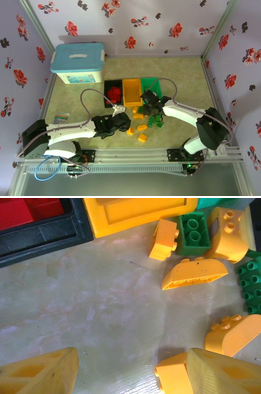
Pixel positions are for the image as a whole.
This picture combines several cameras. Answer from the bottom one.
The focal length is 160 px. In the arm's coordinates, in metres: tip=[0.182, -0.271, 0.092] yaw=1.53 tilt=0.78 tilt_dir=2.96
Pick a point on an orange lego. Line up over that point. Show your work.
Orange lego: pixel (173, 377)
Going straight down, the gripper lands at: (122, 342)
Offset right in the image ≈ 0.046 m
Offset up in the image ≈ -0.030 m
Image right, in the arm's axes = (cos(yaw), sin(yaw)) = (cos(1.53), sin(1.53)) = (0.041, 0.999)
Image up, in the arm's axes = (-sin(yaw), cos(yaw)) = (-0.999, 0.041)
Move = offset right × image right + offset up × image up = 0.046 × (0.041, 0.999) + (-0.030) × (-0.999, 0.041) = (0.032, 0.045) m
Target = tip + move = (0.182, -0.271) + (0.032, 0.045) = (0.214, -0.226) m
Distance to move = √(0.032² + 0.045²) = 0.055 m
Lined up already (within 0.02 m)? 0.055 ≥ 0.02, so no
